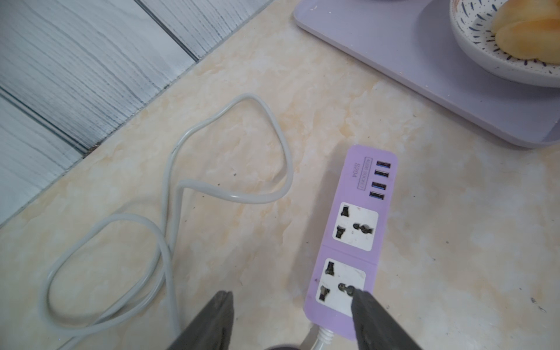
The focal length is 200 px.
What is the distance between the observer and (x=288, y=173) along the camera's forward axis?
0.727 feet

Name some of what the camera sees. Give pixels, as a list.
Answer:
- whitish round cable (239, 198)

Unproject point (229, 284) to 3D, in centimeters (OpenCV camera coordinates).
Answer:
(-5.2, 9.6, 19.0)

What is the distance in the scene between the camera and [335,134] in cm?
23.3

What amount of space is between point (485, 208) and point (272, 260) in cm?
20.5

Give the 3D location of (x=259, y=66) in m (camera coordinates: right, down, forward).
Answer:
(-0.035, -0.159, 0.296)

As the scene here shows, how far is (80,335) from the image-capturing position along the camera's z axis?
0.192m

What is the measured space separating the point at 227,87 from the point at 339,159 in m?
0.194

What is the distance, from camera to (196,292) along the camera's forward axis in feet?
0.631

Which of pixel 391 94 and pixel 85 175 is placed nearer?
pixel 391 94

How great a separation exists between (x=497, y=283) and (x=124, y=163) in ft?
1.375

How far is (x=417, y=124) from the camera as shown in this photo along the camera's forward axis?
0.727 feet

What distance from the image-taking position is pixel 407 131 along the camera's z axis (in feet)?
0.724

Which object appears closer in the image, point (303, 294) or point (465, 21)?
point (303, 294)

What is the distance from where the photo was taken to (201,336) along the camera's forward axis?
2.74 inches

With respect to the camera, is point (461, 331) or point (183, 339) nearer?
point (183, 339)

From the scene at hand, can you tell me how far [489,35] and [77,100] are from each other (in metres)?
0.527

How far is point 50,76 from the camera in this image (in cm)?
24.7
